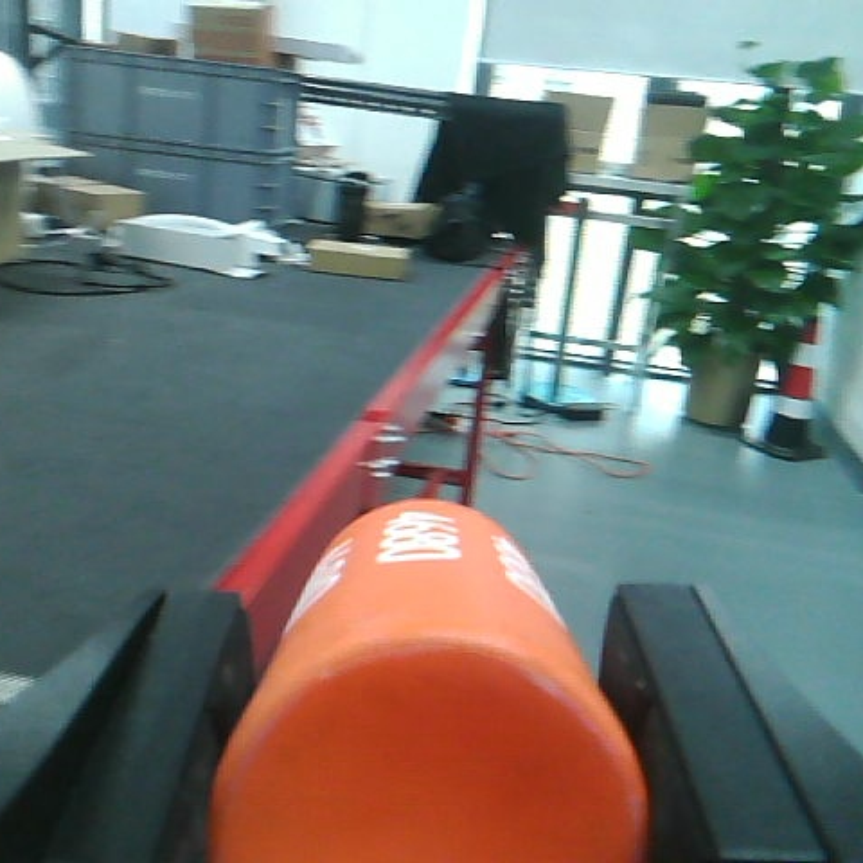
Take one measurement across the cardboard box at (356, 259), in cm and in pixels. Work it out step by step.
Physical size ≈ 21.9 cm
Edges: (312, 254), (409, 265)
Size in pixels = √((409 − 312)² + (265 − 254)²) = 98 px
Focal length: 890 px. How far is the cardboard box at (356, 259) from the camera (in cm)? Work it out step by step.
Depth = focal length × physical size ÷ size in pixels = 890 × 21.9 ÷ 98 = 198.9 cm
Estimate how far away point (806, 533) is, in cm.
260.6
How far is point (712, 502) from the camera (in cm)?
274.0
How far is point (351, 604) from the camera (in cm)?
10.3
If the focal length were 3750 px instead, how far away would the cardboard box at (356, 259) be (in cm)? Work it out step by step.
Depth = focal length × physical size ÷ size in pixels = 3750 × 21.9 ÷ 98 = 838.0 cm
